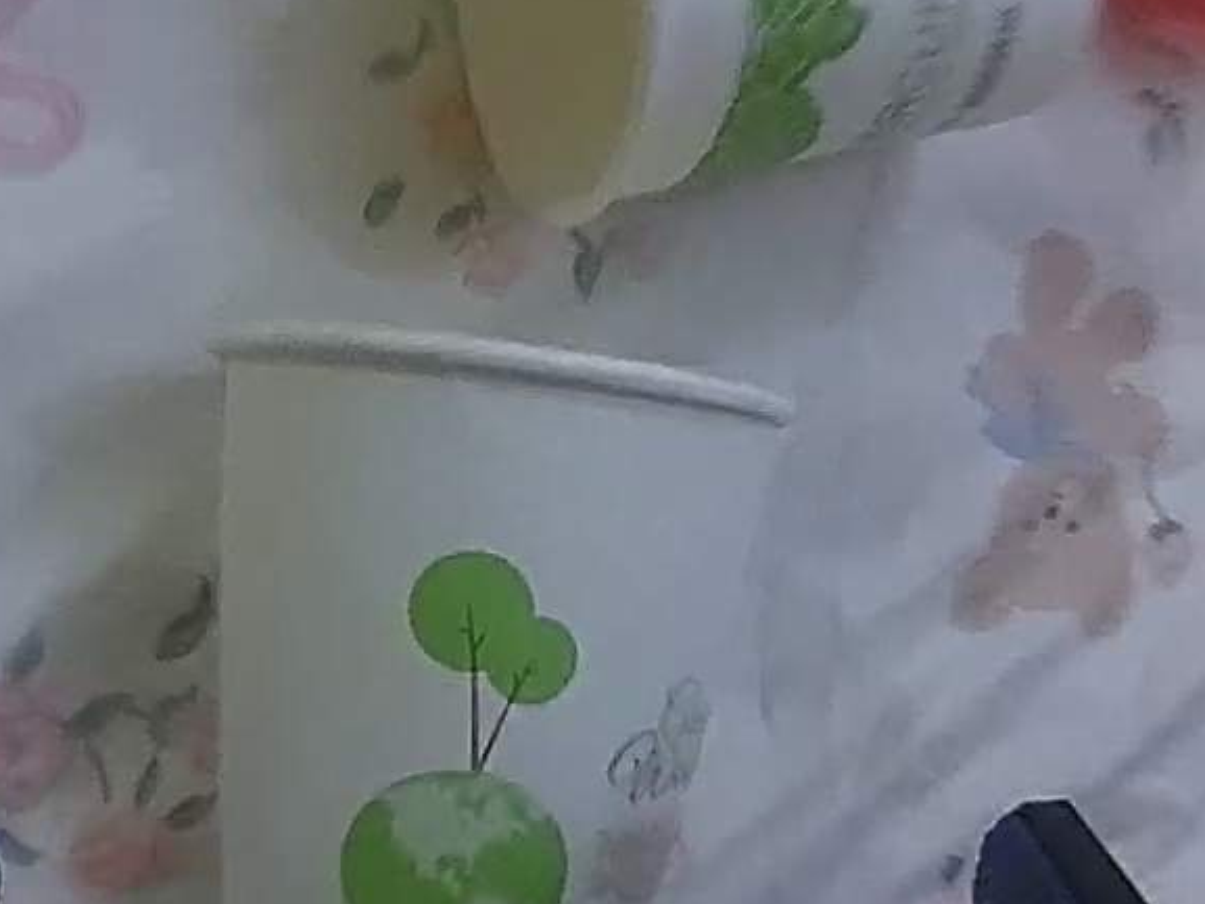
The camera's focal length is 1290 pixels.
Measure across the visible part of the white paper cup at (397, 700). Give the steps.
True size ≈ 5.5 cm
Edges: (223, 678), (709, 742)
Apparent size = √((709 − 223)² + (742 − 678)²) = 490 px
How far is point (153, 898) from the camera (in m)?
0.166
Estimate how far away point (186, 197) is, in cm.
17.7
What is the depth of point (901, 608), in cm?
20.4
